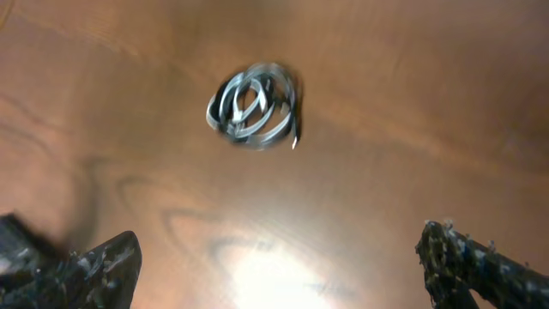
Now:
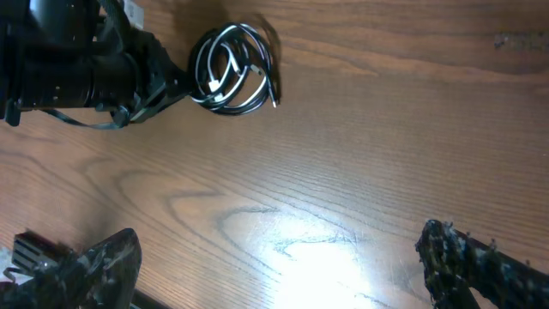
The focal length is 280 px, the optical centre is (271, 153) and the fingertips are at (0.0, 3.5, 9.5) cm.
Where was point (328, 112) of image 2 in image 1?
[340, 167]
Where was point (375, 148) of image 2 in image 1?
[378, 208]
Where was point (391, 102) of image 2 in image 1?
[400, 170]
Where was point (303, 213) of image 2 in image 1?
[298, 255]
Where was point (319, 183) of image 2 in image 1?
[320, 229]
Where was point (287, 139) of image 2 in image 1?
[298, 182]
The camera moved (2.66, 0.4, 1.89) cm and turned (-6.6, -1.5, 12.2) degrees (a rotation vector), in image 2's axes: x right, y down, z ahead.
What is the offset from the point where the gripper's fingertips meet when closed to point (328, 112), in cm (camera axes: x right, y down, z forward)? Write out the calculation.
In image 1: (340, 167)
Lens distortion: small
Without the rotation = (340, 167) rotated by (6.6, 1.5, -12.2) degrees = (346, 119)
Disparity in x = 346 - 328 = 18 px
Pixels from centre = 346 - 271 = 75 px
Depth = (focal length * move right - pixels from centre * move ahead) / disparity = (280 * 2.66 - 75 * 1.89) / 18 = (744.8 - 141.75) / 18 = 603.05 / 18 = 33.5 cm
Right of the camera = (x - centre x) * depth / focal length = (328 - 271) * 33.5 / 280 = 6.8 cm
Down from the camera = (y - centre y) * depth / focal length = (112 - 153) * 33.5 / 280 = -4.9 cm
From the fingertips = (right, down, depth) - fingertips = (6.8, -4.9, 33.5) - (0.0, 3.5, 9.5) = (6.8, -8.4, 24.0) cm
Would the fingertips close on that exact spot? no
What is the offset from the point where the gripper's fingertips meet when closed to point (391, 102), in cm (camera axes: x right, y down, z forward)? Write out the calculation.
In image 1: (400, 170)
Lens distortion: small
Without the rotation = (400, 170) rotated by (6.6, 1.5, -12.2) degrees = (407, 109)
Disparity in x = 407 - 391 = 16 px
Pixels from centre = 407 - 271 = 136 px
Depth = (focal length * move right - pixels from centre * move ahead) / disparity = (280 * 2.66 - 136 * 1.89) / 16 = (744.8 - 257.04) / 16 = 487.76 / 16 = 30.5 cm
Right of the camera = (x - centre x) * depth / focal length = (391 - 271) * 30.5 / 280 = 13.1 cm
Down from the camera = (y - centre y) * depth / focal length = (102 - 153) * 30.5 / 280 = -5.6 cm
From the fingertips = (right, down, depth) - fingertips = (13.1, -5.6, 30.5) - (0.0, 3.5, 9.5) = (13.1, -9.1, 21.0) cm
Would the fingertips close on that exact spot? no
